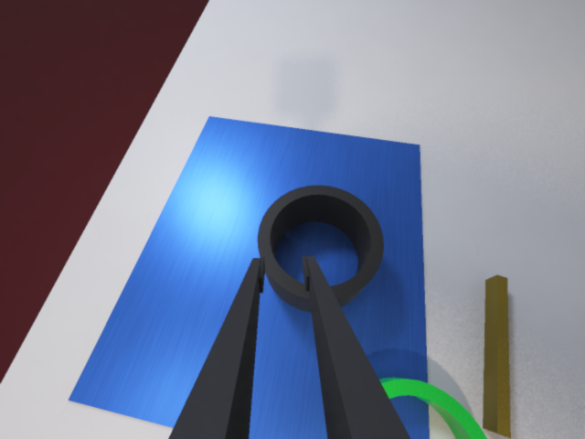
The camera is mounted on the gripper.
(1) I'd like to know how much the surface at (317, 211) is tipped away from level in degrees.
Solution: 90
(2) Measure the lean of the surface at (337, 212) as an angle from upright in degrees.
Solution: 0
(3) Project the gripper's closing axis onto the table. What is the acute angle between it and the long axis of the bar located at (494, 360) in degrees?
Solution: 68
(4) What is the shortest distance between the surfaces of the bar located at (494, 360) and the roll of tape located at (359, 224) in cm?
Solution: 9.9
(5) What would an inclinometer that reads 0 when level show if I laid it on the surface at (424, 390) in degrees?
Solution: 0
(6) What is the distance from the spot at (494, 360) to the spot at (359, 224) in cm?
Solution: 13.7
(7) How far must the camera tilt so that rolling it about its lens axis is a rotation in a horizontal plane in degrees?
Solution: 28
